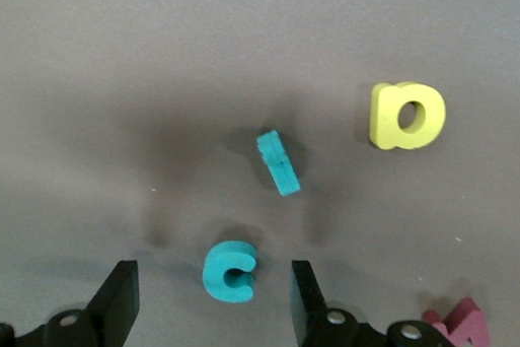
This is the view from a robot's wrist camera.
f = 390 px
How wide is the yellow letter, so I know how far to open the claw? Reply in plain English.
Edge to edge, the yellow letter spans 1.0 inches.
